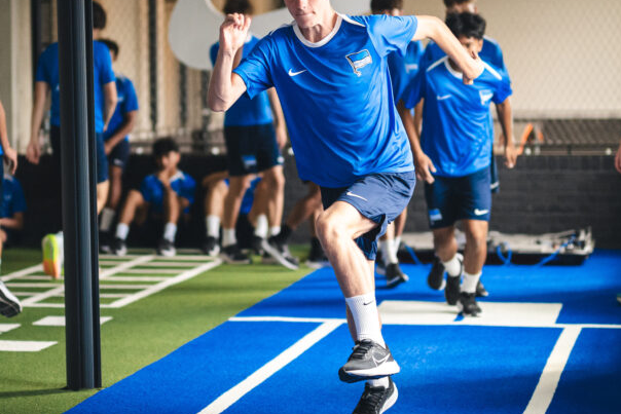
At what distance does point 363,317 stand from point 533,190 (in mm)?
6062

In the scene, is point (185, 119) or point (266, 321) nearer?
point (266, 321)

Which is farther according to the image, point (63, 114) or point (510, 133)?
point (510, 133)

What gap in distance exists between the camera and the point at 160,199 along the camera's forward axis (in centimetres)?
1032

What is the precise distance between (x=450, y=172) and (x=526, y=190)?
12.2 feet

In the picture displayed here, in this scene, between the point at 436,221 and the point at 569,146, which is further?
the point at 569,146

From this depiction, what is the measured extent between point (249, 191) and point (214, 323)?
3.47 meters

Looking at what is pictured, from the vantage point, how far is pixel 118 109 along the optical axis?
9568mm

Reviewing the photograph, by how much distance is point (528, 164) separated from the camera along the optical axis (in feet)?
33.7

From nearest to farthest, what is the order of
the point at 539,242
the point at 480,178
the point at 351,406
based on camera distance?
the point at 351,406
the point at 480,178
the point at 539,242

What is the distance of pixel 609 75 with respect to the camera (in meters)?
18.0

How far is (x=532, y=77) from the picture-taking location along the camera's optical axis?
718 inches

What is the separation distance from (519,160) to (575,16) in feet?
27.5

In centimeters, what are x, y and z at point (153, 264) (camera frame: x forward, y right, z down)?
(945, -121, 44)

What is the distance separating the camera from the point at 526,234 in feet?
33.4

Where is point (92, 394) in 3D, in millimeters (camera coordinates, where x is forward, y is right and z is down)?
(5062, -900, 775)

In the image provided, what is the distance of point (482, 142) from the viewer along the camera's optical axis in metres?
6.70

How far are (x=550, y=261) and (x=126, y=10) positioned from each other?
646 cm

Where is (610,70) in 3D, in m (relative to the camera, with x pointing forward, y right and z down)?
(18.03, 4.44, -2.03)

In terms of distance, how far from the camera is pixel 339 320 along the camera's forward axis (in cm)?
677

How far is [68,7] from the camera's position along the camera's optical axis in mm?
4913

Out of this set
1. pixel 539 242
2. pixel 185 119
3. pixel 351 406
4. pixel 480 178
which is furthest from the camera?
pixel 185 119

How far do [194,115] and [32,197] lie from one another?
4.28 metres
